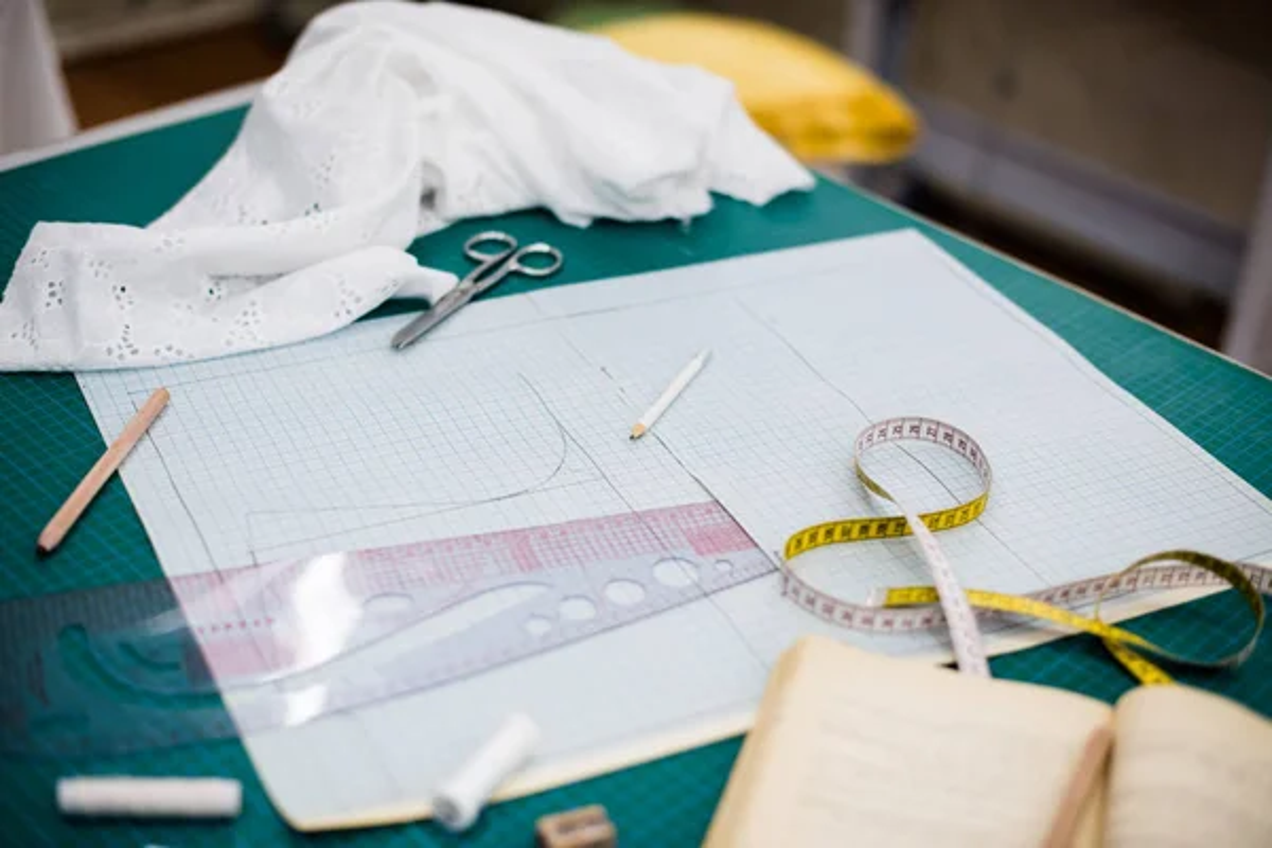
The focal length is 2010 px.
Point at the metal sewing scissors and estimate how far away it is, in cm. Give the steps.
Location: (482, 278)
Endpoints: (393, 338), (541, 242)
Apparent size = sqrt((541 - 393)^2 + (338 - 242)^2) = 176 px
Physical size: about 12.1 cm
Distance = focal length * physical size / apparent size = 2010 * 12.1 / 176 = 138.2 cm
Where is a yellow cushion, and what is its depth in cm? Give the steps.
Location: (785, 85)
Endpoints: (603, 26), (912, 145)
Apparent size = sqrt((912 - 603)^2 + (145 - 26)^2) = 331 px
Physical size: about 32.9 cm
Distance = focal length * physical size / apparent size = 2010 * 32.9 / 331 = 199.8 cm
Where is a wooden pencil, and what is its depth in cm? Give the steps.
Location: (100, 473)
Endpoints: (37, 552), (166, 389)
Apparent size = sqrt((166 - 37)^2 + (552 - 389)^2) = 208 px
Physical size: about 11.8 cm
Distance = focal length * physical size / apparent size = 2010 * 11.8 / 208 = 114.0 cm
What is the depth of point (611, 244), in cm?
143.2
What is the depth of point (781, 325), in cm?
134.0
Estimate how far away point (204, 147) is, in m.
1.531
